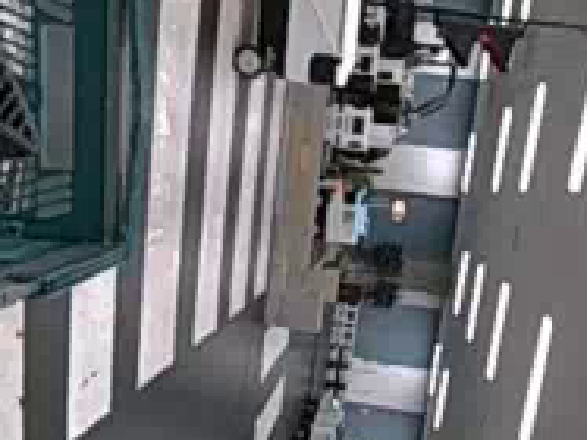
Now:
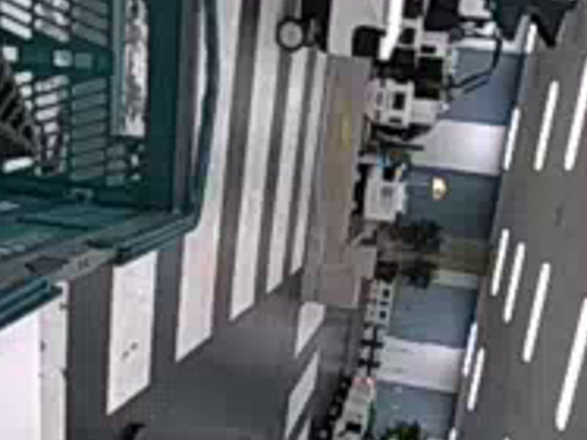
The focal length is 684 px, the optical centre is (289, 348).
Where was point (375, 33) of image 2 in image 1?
[330, 60]
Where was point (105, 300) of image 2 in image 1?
[63, 327]
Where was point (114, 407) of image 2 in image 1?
[74, 435]
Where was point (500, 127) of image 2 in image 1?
[458, 151]
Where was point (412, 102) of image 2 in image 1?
[371, 126]
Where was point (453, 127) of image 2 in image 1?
[412, 151]
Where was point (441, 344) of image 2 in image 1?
[406, 365]
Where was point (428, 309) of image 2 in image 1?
[392, 330]
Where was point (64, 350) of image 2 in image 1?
[20, 379]
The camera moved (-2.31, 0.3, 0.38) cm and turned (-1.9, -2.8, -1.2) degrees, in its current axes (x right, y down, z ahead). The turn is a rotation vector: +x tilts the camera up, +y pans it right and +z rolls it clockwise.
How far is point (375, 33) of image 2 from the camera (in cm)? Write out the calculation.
In image 1: (330, 60)
Lens distortion: small
Corrected for the turn = (330, 60) rotated by (1.9, 2.8, 1.2) degrees = (371, 33)
Disparity in x = 371 - 375 = -4 px, too small to triangulate
Depth ≈ 400.4 cm
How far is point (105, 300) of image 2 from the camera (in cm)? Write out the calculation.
In image 1: (63, 327)
Lens distortion: small
Corrected for the turn = (63, 327) rotated by (1.9, 2.8, 1.2) degrees = (100, 300)
Disparity in x = 100 - 105 = -5 px, too small to triangulate
Depth ≈ 244.1 cm
